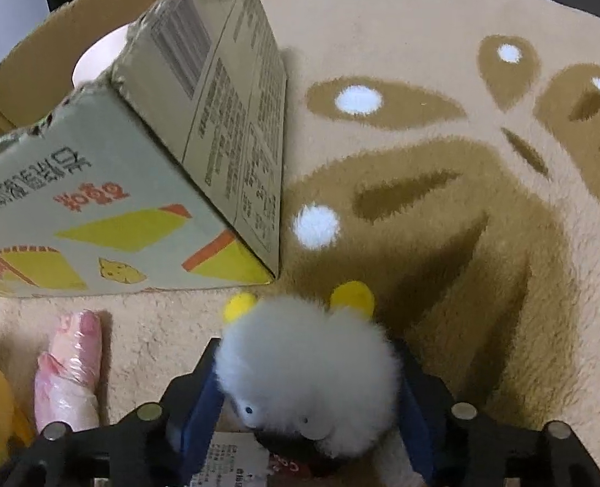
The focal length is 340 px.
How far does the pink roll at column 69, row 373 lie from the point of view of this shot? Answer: 12.5 cm
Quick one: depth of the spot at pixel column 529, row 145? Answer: 14.1 cm
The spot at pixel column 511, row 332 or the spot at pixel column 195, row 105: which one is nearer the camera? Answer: the spot at pixel column 195, row 105
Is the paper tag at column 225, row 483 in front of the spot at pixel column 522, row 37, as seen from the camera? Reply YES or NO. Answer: YES
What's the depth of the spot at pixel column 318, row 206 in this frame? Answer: 15.4 cm
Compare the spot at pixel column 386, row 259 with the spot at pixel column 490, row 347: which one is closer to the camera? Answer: the spot at pixel column 490, row 347
